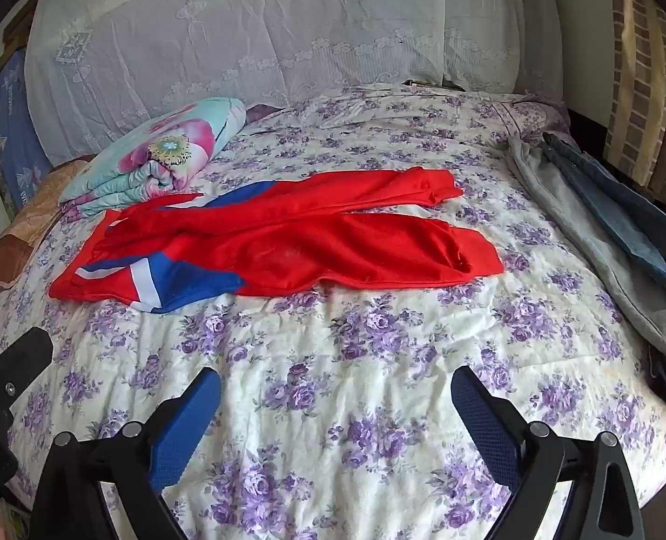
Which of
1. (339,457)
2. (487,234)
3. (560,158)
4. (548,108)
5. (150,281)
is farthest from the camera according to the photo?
(548,108)

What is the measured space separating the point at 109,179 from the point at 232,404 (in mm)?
579

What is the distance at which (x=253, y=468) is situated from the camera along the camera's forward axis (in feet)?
0.518

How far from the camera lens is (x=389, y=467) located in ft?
0.501

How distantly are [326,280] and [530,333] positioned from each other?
0.702 ft

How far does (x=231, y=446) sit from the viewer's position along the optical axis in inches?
6.71

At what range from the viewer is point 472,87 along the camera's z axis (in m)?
0.642

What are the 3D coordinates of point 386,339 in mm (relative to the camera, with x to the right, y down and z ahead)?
(45, 58, 235)

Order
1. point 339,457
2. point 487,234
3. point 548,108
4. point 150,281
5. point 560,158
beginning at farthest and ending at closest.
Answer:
point 548,108 > point 560,158 > point 487,234 > point 150,281 > point 339,457

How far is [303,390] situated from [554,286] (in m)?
0.295

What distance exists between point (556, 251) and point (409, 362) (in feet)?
0.888

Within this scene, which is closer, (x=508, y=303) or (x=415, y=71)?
(x=508, y=303)

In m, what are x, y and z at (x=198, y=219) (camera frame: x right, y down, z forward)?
(-0.186, -0.072, 0.363)

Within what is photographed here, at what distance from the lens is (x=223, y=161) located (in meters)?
0.613

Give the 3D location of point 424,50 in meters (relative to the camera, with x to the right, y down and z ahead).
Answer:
(0.237, -0.593, 0.571)

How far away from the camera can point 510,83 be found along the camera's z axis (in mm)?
608

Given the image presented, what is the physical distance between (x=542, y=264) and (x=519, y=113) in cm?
55.5

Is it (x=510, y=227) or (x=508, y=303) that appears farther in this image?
(x=510, y=227)

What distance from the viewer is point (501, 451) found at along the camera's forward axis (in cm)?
5.9

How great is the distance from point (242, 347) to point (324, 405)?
0.299ft

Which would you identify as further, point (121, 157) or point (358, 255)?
point (121, 157)

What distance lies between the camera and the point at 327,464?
0.158 m

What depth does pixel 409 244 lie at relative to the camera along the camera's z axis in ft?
1.047
